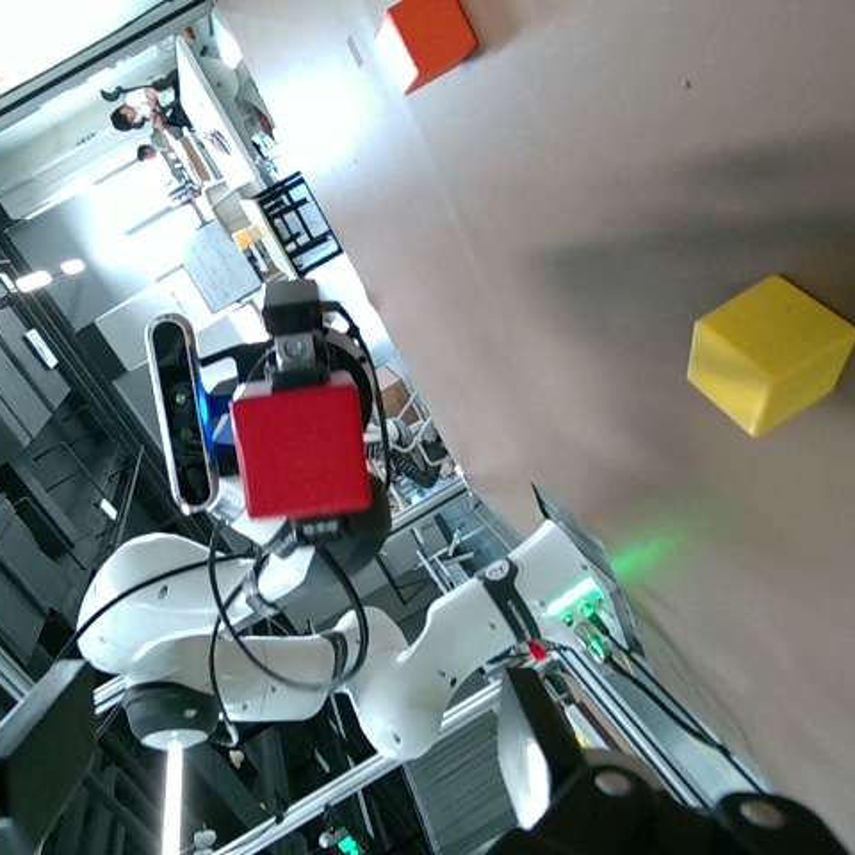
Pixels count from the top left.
Does the yellow cube located at (772, 353) fit in 3 centimeters of space side to side? No
